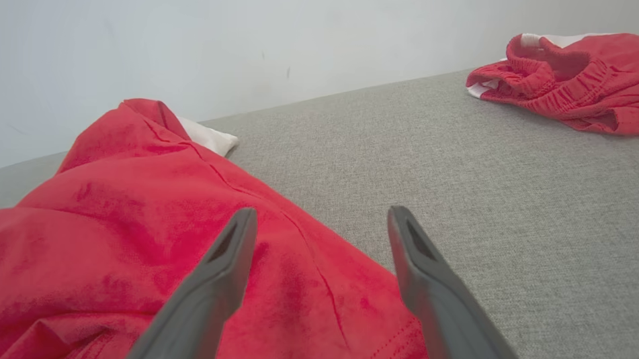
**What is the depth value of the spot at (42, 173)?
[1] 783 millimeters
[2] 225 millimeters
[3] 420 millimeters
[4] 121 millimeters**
[3]

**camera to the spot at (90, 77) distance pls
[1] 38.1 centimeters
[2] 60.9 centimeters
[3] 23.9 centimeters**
[2]

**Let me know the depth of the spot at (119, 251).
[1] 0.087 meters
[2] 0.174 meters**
[2]

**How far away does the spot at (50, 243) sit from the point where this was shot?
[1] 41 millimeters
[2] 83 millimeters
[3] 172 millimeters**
[3]

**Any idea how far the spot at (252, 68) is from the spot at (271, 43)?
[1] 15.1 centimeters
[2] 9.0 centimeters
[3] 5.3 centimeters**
[3]

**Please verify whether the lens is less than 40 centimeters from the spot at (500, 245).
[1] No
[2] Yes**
[2]

